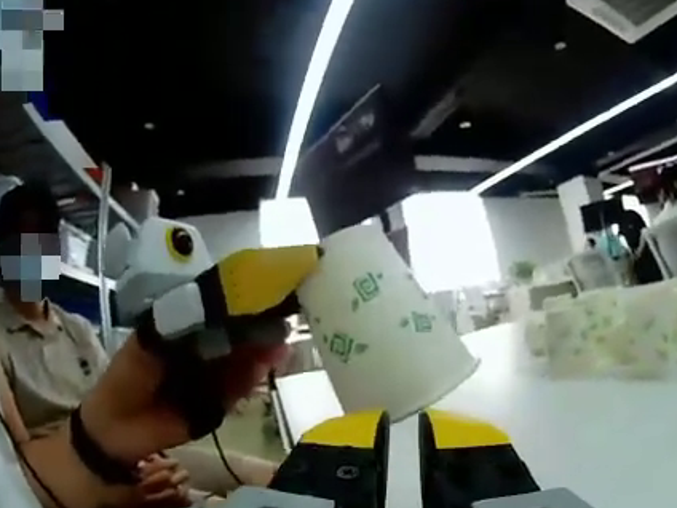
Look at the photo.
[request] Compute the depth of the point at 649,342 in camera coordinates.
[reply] 0.23m
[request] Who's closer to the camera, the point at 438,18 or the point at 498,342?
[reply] The point at 498,342
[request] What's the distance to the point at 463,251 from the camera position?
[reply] 4.98m
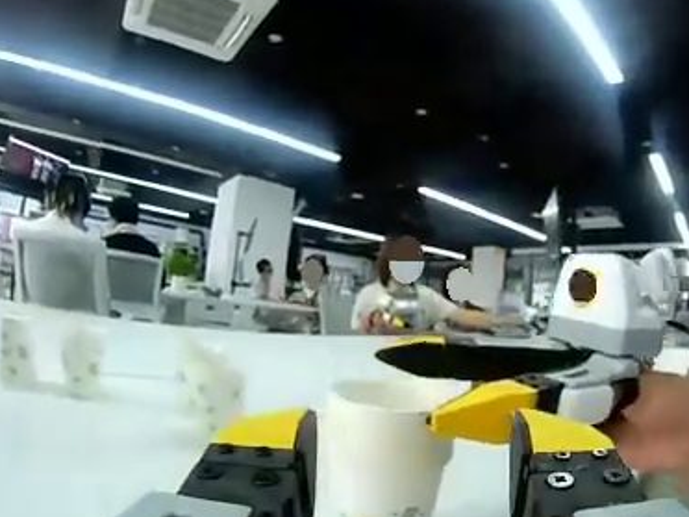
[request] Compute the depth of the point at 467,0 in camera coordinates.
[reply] 1.92m
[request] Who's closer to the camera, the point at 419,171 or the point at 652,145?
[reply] The point at 652,145
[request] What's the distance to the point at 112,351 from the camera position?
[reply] 0.64m
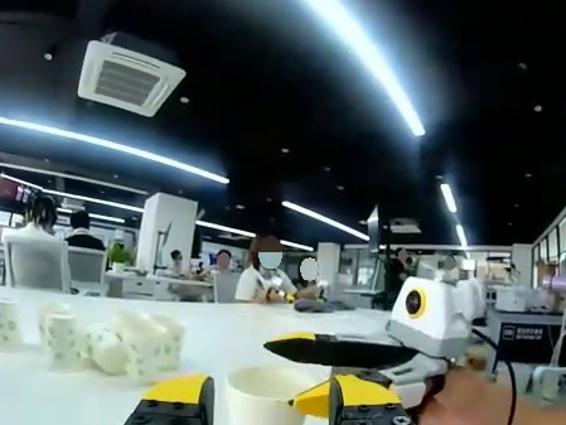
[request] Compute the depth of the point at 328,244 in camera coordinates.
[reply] 5.46m
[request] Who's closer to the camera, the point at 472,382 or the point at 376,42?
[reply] The point at 472,382
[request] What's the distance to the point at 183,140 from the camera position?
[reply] 3.36m
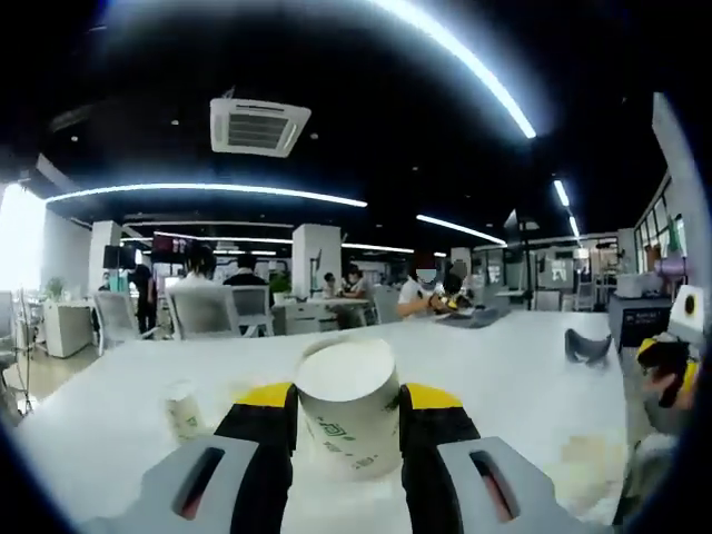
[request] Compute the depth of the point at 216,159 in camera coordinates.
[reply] 2.65m
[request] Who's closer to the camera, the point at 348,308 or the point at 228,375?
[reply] The point at 228,375
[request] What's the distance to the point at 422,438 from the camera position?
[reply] 0.07m
